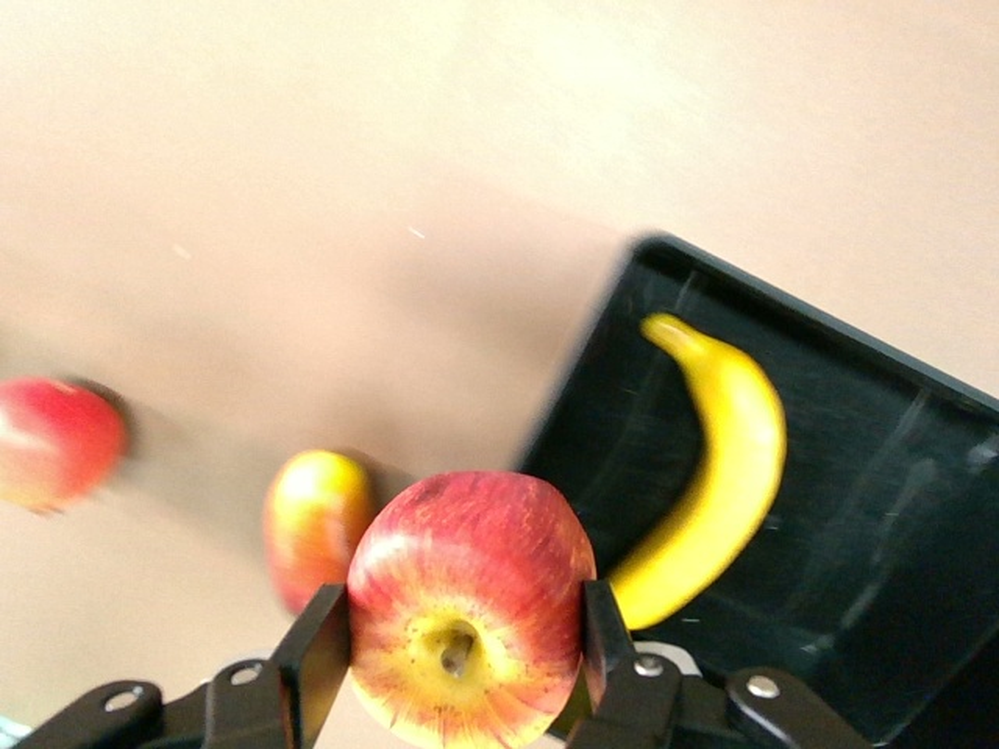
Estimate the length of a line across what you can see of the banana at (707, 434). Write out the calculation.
Actual size ≈ 15.0 cm
Endpoints: (685, 603), (720, 340)
Apparent size = √((720 − 685)² + (603 − 340)²) = 265 px
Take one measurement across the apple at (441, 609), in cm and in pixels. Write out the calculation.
Actual size ≈ 5.6 cm
Endpoints: (350, 609), (579, 609)
Apparent size = 579 − 350 = 229 px
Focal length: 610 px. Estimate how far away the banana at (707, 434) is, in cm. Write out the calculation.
Depth = focal length × actual size / apparent size = 610 × 15.0 / 265 = 34.5 cm
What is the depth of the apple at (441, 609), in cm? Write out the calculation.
Depth = focal length × actual size / apparent size = 610 × 5.6 / 229 = 14.9 cm
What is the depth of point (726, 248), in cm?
31.5
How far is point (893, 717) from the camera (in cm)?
38.4
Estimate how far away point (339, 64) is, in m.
0.315
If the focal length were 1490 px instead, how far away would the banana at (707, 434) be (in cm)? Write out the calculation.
Depth = focal length × actual size / apparent size = 1490 × 15.0 / 265 = 84.3 cm
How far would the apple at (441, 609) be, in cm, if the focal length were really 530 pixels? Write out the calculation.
Depth = focal length × actual size / apparent size = 530 × 5.6 / 229 = 13.0 cm
